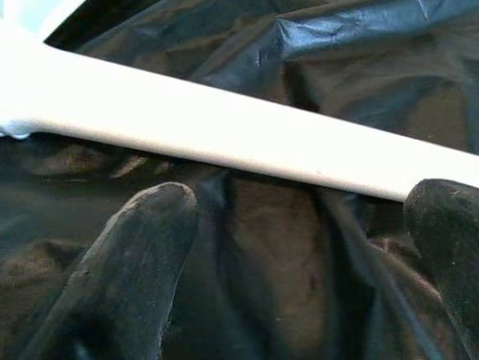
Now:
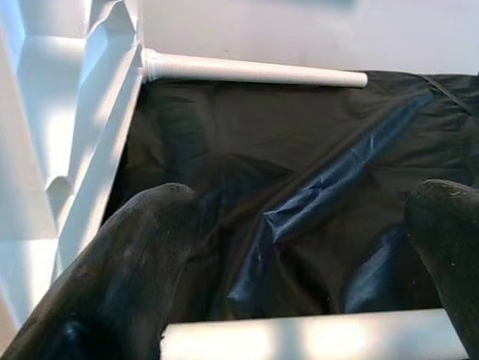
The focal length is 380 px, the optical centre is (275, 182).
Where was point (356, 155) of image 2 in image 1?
[421, 8]
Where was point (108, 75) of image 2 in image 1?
out of view
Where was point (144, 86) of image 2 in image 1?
out of view
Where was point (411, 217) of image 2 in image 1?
on the gripper
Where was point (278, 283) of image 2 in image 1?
[267, 88]
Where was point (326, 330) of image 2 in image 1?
[288, 119]
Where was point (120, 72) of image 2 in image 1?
out of view
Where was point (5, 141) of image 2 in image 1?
out of view
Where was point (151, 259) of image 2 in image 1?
on the gripper
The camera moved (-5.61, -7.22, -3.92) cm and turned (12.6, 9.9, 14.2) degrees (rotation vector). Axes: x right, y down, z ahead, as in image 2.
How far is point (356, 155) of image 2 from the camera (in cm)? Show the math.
Match in image 1: (421, 8)
Lens distortion: small
With the camera's turn undone = (421, 8) rotated by (-12.6, -9.9, -14.2) degrees = (311, 86)
Shift in y = 86 - 155 = -69 px
Pixels from centre = 86 - 182 = -96 px
Depth = (focal length × move down - pixels from centre × move ahead) / shift = (380 × (-7.22) - (-96) × (-3.92)) / (-69) = (-2743.6 - 376.32) / (-69) = -3119.92 / (-69) = 45.2 cm
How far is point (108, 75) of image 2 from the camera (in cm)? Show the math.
Match in image 1: out of view, so can't triangulate
Estimated depth ≈ 38.5 cm
